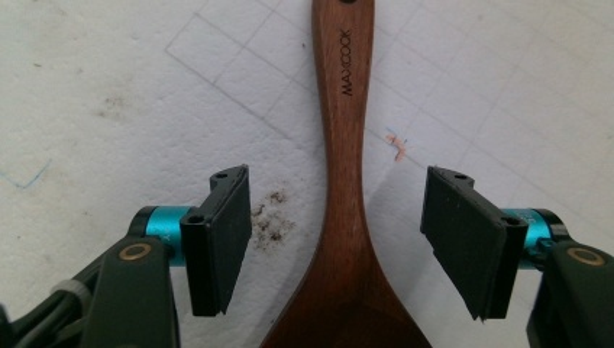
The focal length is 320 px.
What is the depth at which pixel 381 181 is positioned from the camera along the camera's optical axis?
0.119m

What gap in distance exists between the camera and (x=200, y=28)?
126mm

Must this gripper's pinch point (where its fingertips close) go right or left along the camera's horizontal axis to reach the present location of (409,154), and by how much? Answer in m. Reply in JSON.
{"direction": "right", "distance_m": 0.030}

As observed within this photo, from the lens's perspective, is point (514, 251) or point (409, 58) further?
point (409, 58)

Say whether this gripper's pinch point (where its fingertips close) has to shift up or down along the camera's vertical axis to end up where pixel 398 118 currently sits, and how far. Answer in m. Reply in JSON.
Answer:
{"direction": "up", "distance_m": 0.029}

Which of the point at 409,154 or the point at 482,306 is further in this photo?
the point at 409,154

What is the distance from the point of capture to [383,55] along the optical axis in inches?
5.02

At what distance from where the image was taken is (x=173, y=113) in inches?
4.73

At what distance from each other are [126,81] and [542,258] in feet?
0.474

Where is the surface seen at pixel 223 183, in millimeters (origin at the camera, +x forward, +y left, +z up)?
(81, 22, -2)

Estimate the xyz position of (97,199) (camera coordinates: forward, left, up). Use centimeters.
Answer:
(11.4, 7.6, -0.9)

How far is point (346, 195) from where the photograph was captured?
9.5 centimetres

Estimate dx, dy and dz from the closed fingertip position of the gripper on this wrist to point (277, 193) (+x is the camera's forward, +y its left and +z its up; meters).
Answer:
(0.004, 0.021, 0.000)

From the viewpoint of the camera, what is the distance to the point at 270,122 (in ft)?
0.398

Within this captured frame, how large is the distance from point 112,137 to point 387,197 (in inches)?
4.18

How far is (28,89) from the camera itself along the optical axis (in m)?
0.119

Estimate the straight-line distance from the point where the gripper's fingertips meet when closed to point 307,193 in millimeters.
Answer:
10

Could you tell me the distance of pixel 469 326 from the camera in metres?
0.112

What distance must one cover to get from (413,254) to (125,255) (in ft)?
0.306

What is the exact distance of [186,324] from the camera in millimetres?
108

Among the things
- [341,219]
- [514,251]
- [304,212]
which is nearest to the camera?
[514,251]

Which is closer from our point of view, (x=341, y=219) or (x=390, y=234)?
(x=341, y=219)

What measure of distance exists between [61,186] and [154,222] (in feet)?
0.224

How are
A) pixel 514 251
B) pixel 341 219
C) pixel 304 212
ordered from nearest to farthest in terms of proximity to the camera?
pixel 514 251, pixel 341 219, pixel 304 212

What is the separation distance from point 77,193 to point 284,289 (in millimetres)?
83

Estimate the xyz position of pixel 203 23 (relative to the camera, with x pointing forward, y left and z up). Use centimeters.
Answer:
(12.7, 4.2, 6.1)
